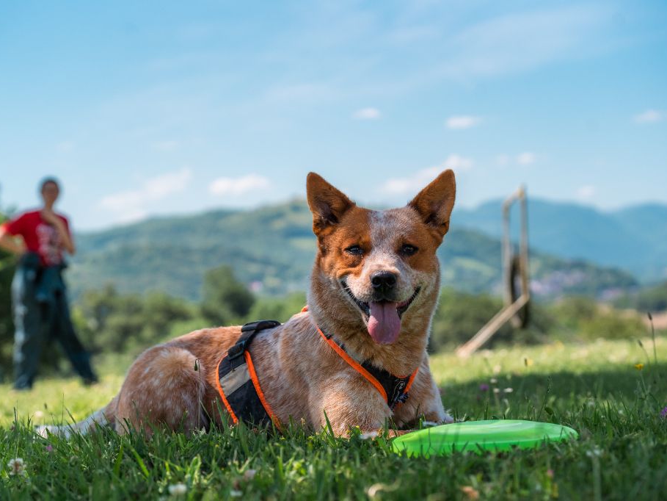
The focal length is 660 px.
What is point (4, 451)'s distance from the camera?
416 centimetres

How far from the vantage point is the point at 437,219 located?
14.9 ft

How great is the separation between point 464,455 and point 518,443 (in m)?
0.30

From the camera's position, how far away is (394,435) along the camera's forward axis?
374 cm

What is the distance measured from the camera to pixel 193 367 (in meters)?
4.58

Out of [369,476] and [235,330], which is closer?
[369,476]

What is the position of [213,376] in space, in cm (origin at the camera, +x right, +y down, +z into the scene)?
(-83, 88, 458)

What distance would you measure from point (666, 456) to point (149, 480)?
7.90ft

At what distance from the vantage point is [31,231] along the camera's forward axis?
11.1 m

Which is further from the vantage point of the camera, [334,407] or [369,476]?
[334,407]

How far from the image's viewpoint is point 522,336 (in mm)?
19847

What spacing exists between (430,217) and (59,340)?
9395 mm

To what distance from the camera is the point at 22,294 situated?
36.8 ft

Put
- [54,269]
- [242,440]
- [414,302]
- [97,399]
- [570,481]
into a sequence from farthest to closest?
[54,269] → [97,399] → [414,302] → [242,440] → [570,481]

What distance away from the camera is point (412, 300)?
13.7 ft

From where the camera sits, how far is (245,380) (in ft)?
14.4

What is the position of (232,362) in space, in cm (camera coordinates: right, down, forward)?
(-69, 77, 451)

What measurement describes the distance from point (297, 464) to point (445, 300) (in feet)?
174

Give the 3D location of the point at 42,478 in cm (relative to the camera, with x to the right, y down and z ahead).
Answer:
(-152, 119, 342)

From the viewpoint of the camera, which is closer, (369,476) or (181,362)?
(369,476)

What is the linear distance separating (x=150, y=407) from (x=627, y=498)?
3018mm

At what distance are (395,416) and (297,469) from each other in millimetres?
1199

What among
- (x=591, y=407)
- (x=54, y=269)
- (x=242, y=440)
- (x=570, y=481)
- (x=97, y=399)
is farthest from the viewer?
(x=54, y=269)
